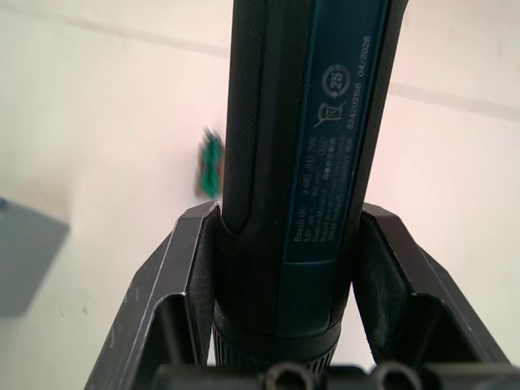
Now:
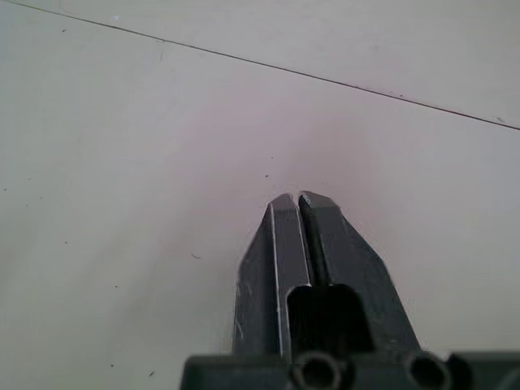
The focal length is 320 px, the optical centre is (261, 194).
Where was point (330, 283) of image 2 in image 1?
on the gripper
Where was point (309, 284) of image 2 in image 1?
on the gripper
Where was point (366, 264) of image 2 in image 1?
on the gripper
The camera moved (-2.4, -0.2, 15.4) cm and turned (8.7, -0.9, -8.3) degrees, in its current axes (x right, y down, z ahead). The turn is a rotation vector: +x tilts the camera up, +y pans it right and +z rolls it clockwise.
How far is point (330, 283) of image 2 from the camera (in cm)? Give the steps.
Match in image 1: it moves with the camera, so can't triangulate
Depth by eye ≈ 6.0 cm
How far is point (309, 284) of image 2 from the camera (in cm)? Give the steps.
Match in image 1: it moves with the camera, so can't triangulate
Depth by eye ≈ 6.2 cm
